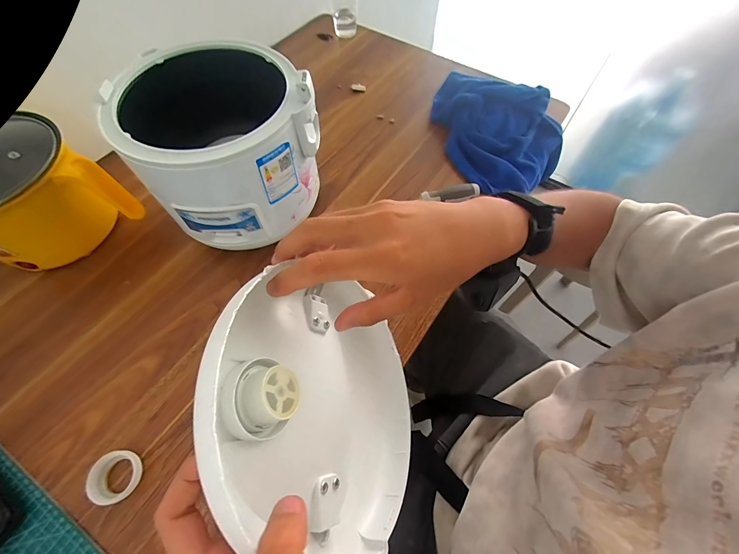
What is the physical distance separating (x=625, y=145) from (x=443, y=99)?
0.99m

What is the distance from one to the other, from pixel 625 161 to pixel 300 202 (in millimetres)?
1366

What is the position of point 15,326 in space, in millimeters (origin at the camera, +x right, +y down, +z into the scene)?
(-453, 63, 414)

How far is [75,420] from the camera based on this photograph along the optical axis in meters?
0.36

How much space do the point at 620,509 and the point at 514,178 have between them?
436mm

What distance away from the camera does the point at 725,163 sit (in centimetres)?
106.9

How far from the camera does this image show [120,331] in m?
0.41

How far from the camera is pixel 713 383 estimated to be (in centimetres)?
20.8

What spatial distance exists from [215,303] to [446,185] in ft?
1.29

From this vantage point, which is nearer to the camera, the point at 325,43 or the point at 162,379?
the point at 162,379

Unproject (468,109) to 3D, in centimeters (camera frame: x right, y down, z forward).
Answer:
(16.2, -27.6, 53.2)

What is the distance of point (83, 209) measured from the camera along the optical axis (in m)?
0.41

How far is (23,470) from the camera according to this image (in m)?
0.34

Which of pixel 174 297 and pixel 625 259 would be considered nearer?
pixel 625 259

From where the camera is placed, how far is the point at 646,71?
1.10 m

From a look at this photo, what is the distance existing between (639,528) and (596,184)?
1490 millimetres

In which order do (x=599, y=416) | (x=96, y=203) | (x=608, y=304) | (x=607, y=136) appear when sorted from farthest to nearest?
1. (x=607, y=136)
2. (x=96, y=203)
3. (x=608, y=304)
4. (x=599, y=416)

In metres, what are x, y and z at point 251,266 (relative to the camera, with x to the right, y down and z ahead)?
(-0.161, -0.015, 0.441)

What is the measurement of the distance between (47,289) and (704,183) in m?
1.80

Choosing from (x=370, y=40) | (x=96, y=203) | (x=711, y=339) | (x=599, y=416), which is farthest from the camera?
(x=370, y=40)

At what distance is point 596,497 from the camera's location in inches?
9.20

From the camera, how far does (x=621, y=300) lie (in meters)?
0.32

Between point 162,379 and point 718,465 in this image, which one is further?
point 162,379
